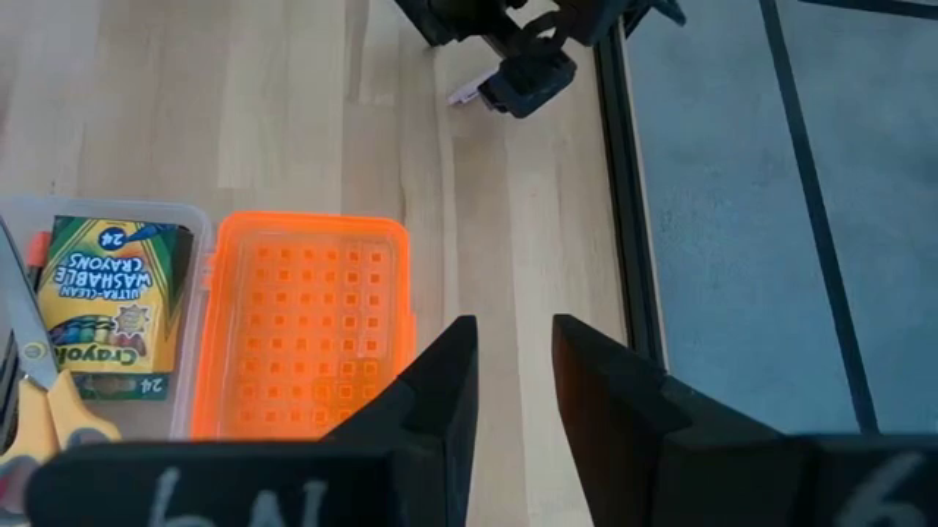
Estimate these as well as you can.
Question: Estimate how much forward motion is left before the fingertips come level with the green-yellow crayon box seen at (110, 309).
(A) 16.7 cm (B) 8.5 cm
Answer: A

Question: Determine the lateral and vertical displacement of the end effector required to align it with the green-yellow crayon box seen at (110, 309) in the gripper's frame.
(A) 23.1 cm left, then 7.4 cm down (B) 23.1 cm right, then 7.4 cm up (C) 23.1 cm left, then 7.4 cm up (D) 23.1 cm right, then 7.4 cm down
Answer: A

